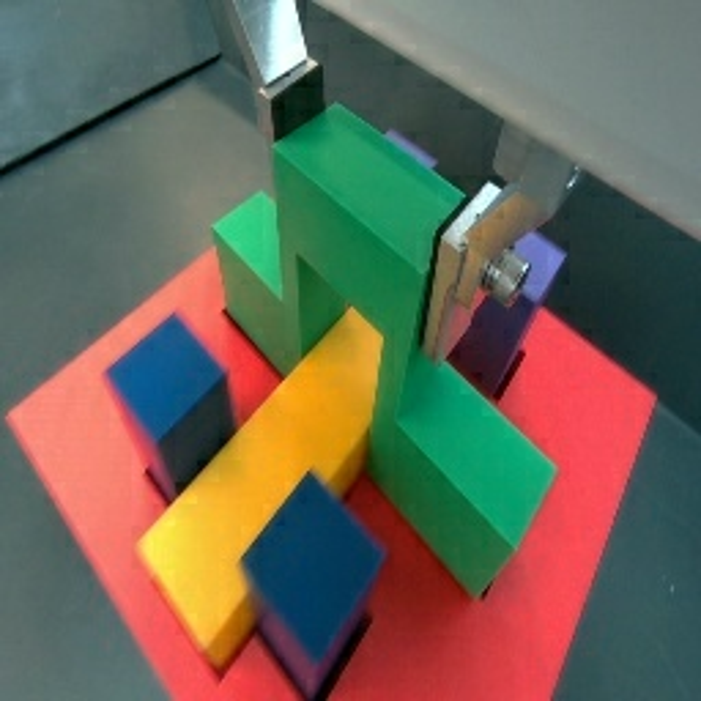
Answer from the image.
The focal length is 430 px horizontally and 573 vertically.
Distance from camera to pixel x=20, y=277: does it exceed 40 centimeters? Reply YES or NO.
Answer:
NO
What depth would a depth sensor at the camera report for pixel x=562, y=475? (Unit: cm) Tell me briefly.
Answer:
20.1 centimeters or so.
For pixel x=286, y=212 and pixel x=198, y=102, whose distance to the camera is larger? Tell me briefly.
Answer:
Pixel x=198, y=102 is more distant.
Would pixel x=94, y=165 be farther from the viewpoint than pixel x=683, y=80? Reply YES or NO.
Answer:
YES
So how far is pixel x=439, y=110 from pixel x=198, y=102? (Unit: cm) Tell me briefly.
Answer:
Close to 23.7 centimeters.
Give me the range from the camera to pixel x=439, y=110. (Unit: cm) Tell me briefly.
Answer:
Maybe 32.2 centimeters.
